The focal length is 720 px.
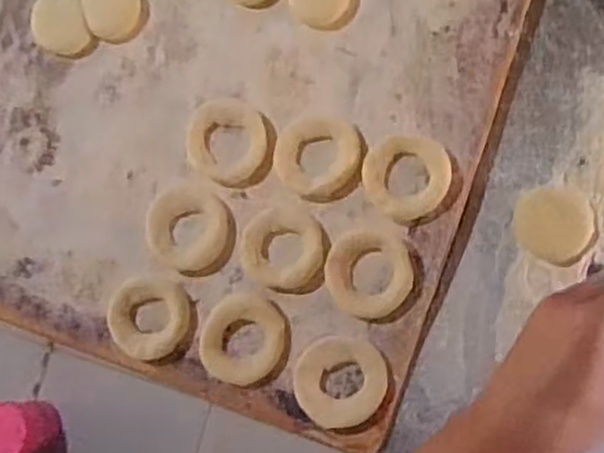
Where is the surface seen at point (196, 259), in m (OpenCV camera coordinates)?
(-0.081, 0.028, 0.589)

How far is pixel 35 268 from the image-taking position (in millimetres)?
643

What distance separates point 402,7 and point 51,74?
0.303 m

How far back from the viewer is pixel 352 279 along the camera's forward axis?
542mm

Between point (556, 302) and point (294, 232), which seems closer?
point (556, 302)

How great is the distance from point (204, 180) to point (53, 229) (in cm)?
13.9

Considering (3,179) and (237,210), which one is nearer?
(237,210)

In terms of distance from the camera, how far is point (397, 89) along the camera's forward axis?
56.0cm

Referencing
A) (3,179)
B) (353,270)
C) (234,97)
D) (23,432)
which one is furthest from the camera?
(23,432)

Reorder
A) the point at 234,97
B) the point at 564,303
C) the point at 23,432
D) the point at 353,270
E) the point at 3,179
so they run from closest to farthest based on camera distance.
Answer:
1. the point at 564,303
2. the point at 353,270
3. the point at 234,97
4. the point at 3,179
5. the point at 23,432

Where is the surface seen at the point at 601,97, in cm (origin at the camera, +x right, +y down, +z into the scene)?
(22.2, -9.6, 51.9)

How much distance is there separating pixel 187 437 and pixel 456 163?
121.8cm

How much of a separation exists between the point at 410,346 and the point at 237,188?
0.186 m

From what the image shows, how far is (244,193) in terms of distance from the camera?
0.586 meters

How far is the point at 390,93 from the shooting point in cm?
56.0

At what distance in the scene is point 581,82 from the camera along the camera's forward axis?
0.526 m

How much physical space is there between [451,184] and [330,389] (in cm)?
17.8

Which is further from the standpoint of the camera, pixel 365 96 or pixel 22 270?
pixel 22 270

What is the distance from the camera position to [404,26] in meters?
0.566

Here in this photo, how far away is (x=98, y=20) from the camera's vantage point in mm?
645

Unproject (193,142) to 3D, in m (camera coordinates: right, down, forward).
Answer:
(-0.084, -0.065, 0.606)

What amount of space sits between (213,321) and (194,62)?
211 millimetres

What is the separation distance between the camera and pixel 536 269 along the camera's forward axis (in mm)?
512
